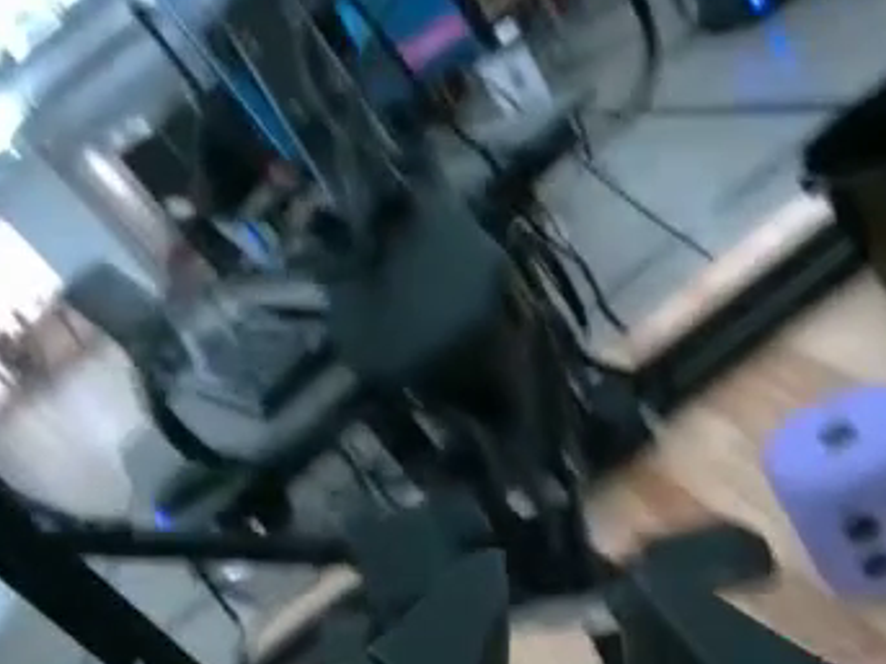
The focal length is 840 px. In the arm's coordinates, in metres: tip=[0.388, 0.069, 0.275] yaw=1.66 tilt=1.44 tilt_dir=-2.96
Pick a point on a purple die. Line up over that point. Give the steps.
Purple die: at (869, 499)
Where the gripper would land: below the picture
Error right in the picture ~ 0.056 m
Error up in the picture ~ 0.245 m
Picture right, in the arm's axes = (cos(yaw), sin(yaw)) = (cos(1.66), sin(1.66)) = (-0.089, 0.996)
Picture up, in the arm's axes = (-sin(yaw), cos(yaw)) = (-0.996, -0.089)
Move = error right * picture right + error up * picture up = 0.056 * (-0.089, 0.996) + 0.245 * (-0.996, -0.089) = (-0.249, 0.034) m
New position = tip + move = (0.388, 0.069) + (-0.249, 0.034) = (0.139, 0.103) m
Distance to move = sqrt((-0.249)**2 + 0.034**2) = 0.251 m
Lined up to begin with (within 0.02 m)? 0.251 >= 0.02, so no
